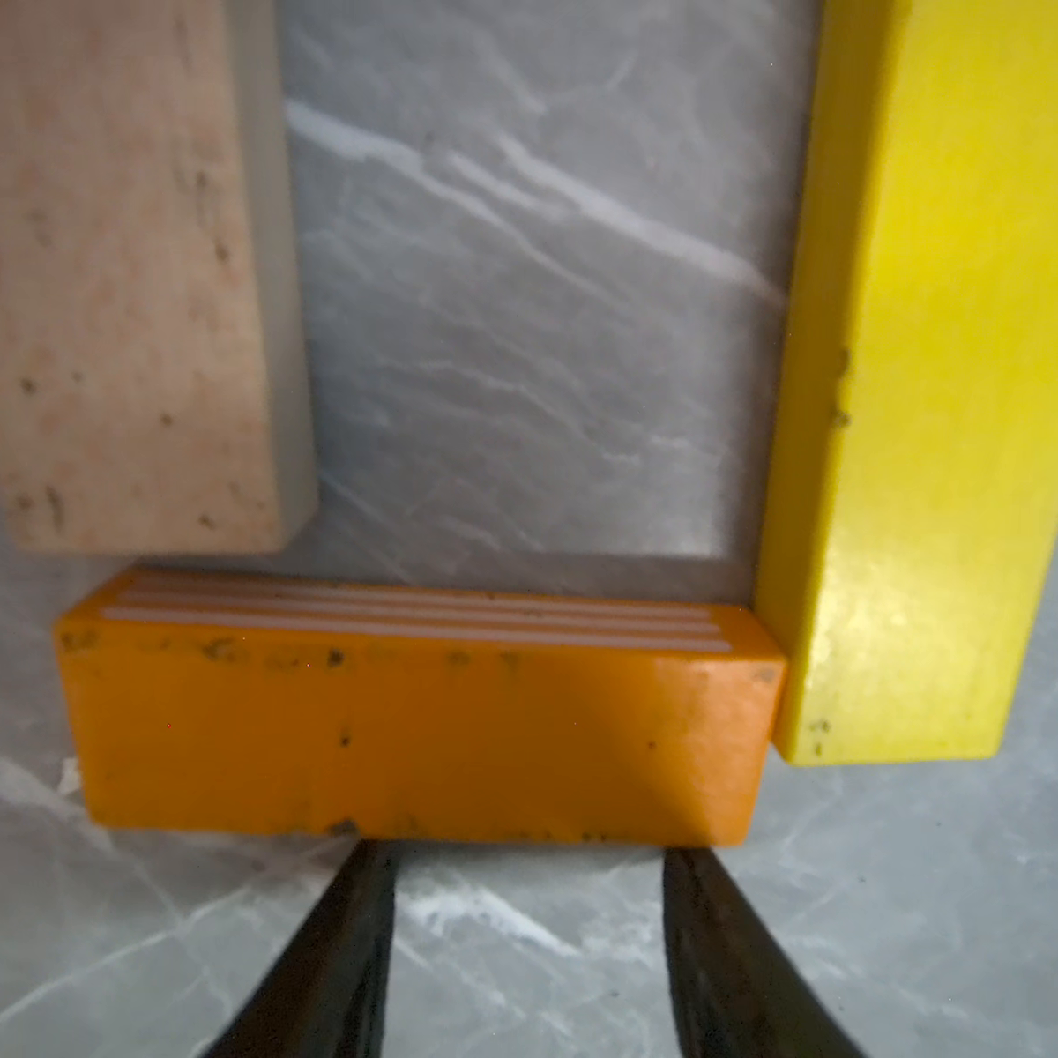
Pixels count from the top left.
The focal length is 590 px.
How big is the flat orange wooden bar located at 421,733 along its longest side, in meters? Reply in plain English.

Roughly 0.085 m at its longest.

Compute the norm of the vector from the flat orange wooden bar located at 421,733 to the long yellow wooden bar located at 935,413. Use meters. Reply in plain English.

Roughly 0.069 m in a straight line.

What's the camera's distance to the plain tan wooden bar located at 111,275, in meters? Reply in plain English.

Approximately 0.056 m.

